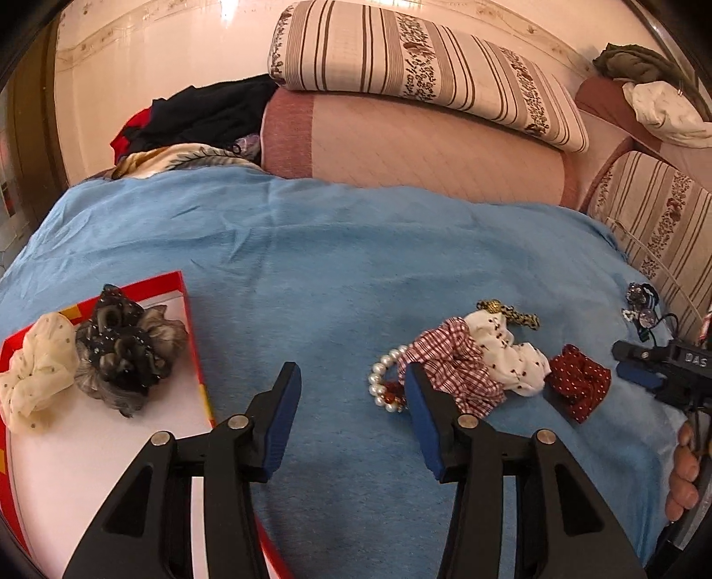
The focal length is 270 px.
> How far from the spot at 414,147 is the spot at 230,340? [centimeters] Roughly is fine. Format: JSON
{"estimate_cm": 47}
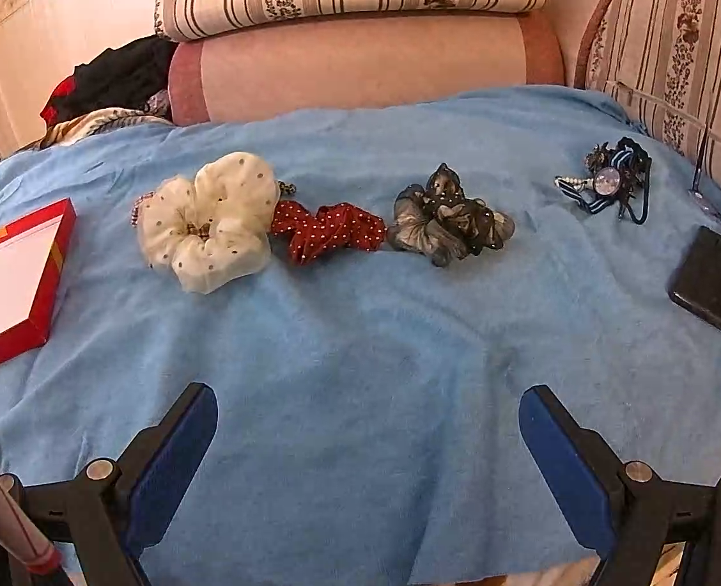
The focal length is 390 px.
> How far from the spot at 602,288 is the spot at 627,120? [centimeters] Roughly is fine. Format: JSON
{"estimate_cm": 50}
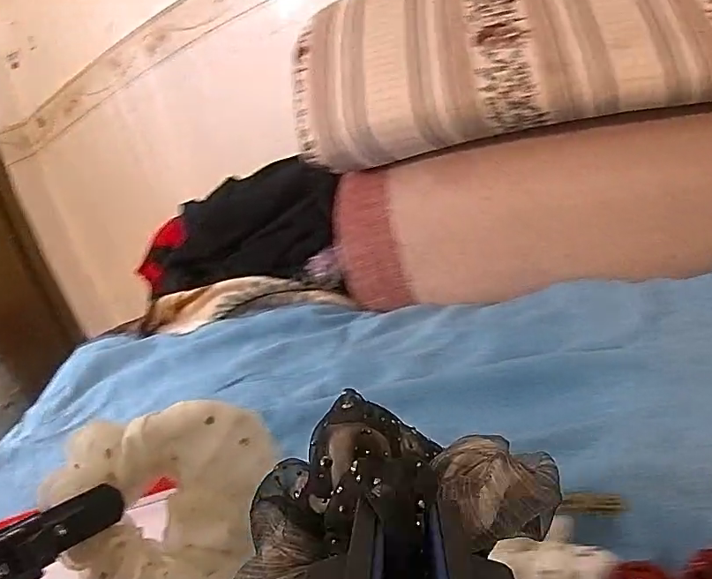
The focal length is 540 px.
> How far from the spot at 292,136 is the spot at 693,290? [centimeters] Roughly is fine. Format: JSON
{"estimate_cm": 75}
